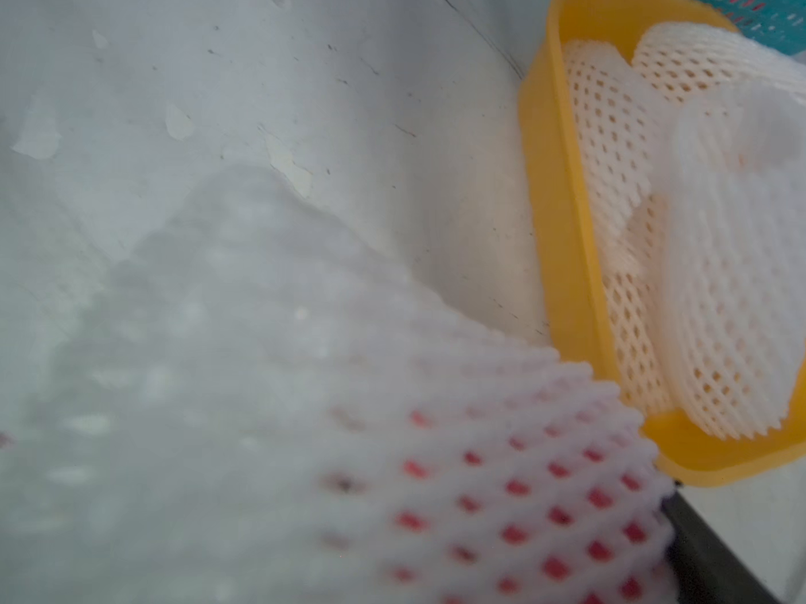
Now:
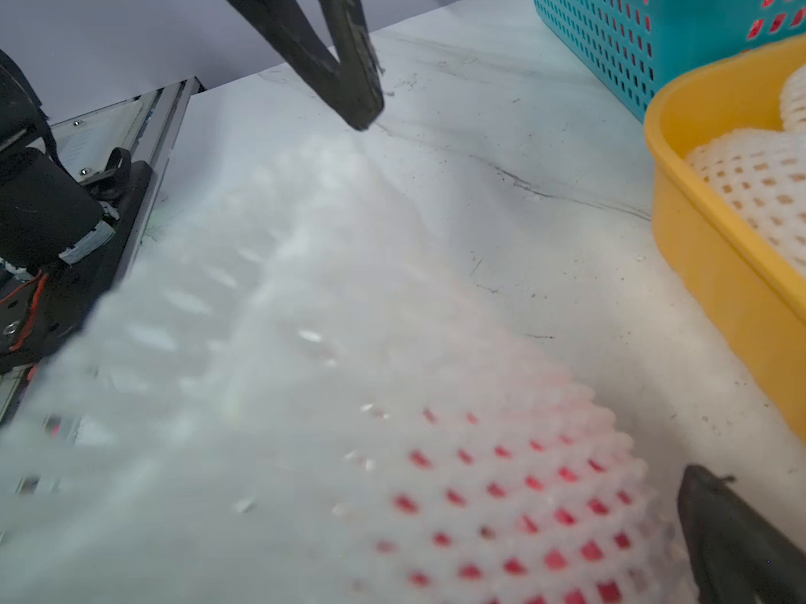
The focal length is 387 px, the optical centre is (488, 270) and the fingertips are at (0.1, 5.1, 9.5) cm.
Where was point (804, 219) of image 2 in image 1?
[599, 130]
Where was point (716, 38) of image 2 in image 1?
out of view
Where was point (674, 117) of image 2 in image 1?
[574, 4]
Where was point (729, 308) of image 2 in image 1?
[539, 168]
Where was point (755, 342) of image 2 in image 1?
[542, 194]
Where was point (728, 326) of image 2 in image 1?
[533, 179]
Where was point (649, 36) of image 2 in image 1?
out of view
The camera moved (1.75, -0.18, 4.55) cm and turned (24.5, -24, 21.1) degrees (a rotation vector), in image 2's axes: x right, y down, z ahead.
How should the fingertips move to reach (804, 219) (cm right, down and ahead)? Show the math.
Match in image 1: (599, 130)
Lens distortion: small, but non-square pixels can throw off triangulation
Estimated depth ≈ 10.7 cm
Right of the camera = (x − centre x) × depth / focal length = (804 − 488) × 10.7 / 387 = 8.7 cm
Down from the camera = (y − centre y) × depth / focal length = (219 − 270) × 10.7 / 387 = -1.4 cm
Offset = (right, down, depth) − fingertips = (8.7, -1.4, 10.7) − (0.1, 5.1, 9.5) = (8.6, -6.5, 1.2) cm
Between the fingers? no
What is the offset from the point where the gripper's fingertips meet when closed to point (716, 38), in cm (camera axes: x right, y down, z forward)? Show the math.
Match in image 1: out of view, so can't triangulate
Estimated depth ≈ 17.9 cm
Right of the camera ≈ 10.6 cm
Down from the camera ≈ -10.0 cm
Offset = (right, down, depth) − fingertips = (10.6, -10.0, 17.9) − (0.1, 5.1, 9.5) = (10.5, -15.1, 8.4) cm
Between the fingers? no
